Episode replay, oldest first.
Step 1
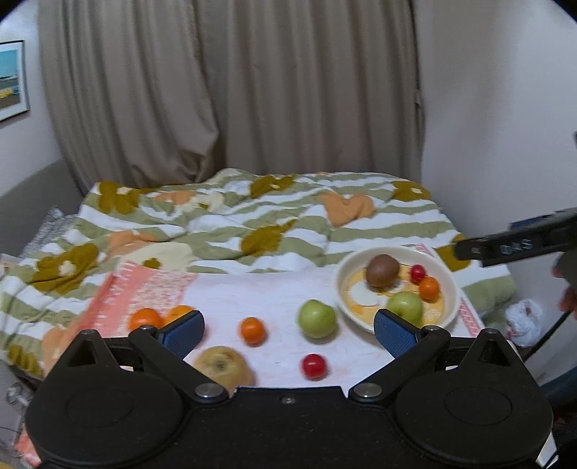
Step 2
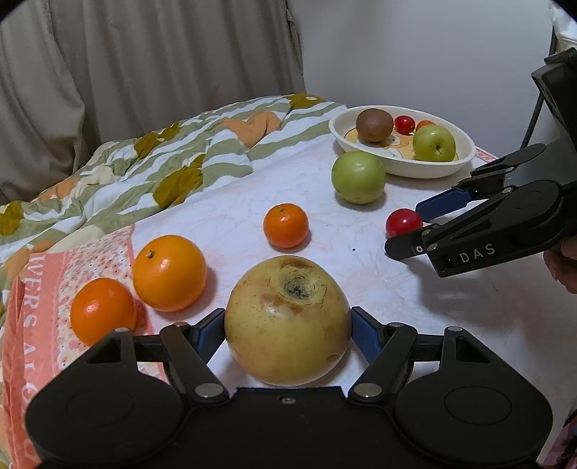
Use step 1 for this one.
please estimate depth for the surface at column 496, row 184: 29.2 inches
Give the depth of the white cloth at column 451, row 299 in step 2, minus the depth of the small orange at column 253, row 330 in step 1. -6.8 inches
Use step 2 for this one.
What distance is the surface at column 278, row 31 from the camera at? 41.8 inches
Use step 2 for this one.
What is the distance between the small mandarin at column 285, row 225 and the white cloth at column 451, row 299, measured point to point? 5.6 inches
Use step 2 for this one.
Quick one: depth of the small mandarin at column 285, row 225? 8.3 inches
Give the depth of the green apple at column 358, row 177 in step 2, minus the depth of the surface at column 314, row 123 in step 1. -43.2 inches
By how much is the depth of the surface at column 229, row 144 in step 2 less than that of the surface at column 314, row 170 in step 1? 30.9 inches
